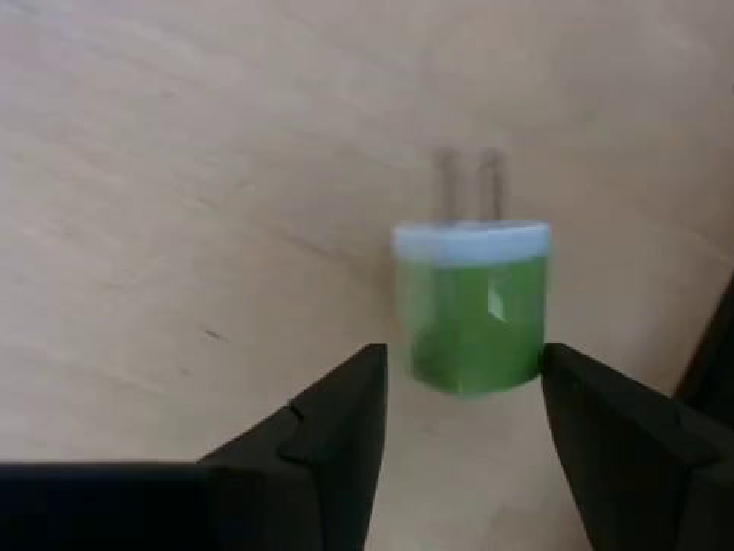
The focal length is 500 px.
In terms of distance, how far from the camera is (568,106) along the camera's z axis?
0.125m

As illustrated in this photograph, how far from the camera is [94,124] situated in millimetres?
116

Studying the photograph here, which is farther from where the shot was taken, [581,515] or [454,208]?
[454,208]

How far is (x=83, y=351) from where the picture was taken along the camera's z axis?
0.123 meters

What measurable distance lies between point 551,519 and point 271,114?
0.138m

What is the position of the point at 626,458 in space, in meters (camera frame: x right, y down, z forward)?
(0.038, 0.027, 0.068)

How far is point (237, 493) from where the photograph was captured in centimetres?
4.0

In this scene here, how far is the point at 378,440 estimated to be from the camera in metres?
0.092

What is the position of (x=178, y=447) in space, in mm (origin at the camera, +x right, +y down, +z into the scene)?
(-47, 43, 129)

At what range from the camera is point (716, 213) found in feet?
0.436

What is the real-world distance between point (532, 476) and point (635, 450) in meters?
0.082

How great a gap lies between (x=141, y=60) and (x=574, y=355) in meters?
0.112

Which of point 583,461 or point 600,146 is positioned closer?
point 583,461

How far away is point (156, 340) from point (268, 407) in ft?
0.104

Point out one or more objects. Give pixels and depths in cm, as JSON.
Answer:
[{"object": "green clip", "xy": [471, 312], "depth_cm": 10.0}]

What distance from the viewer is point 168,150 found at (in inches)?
4.64

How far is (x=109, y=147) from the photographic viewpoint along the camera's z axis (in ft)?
0.383

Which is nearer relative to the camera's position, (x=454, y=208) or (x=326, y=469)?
(x=326, y=469)
